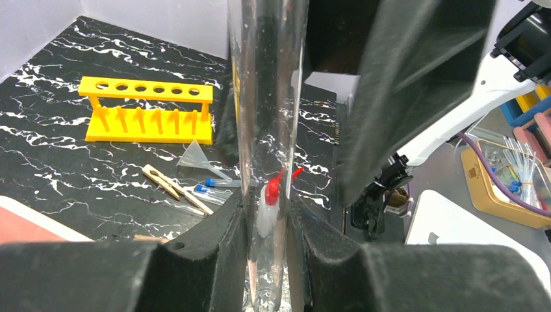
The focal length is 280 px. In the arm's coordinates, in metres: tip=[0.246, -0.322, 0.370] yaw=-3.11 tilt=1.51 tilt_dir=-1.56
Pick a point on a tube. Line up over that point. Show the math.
Tube: at (266, 21)
Spot straight below the gripper: (215, 303)
Offset right in the picture ≈ -0.021 m (as if seen from straight overhead; perspective puts the point's pixel right of the landing spot)
Offset up in the picture ≈ -0.011 m (as if seen from straight overhead; perspective puts the point's pixel above the landing spot)
Picture right, in the arm's axes = (cos(yaw), sin(yaw)) = (cos(-3.11), sin(-3.11)) = (-1.000, -0.032)
Picture up, in the arm's axes = (-sin(yaw), cos(yaw)) = (0.032, -1.000)
Move = offset right · picture right + offset up · picture up = -0.021 · (-1.000, -0.032) + (-0.011) · (0.032, -1.000) = (0.021, 0.012) m
Goal = tip + move = (0.246, -0.322) + (0.021, 0.012) = (0.267, -0.310) m
Length of the move = √(0.021² + 0.012²) = 0.024 m
Lined up to begin with (within 0.02 m)? 0.024 ≥ 0.02, so no
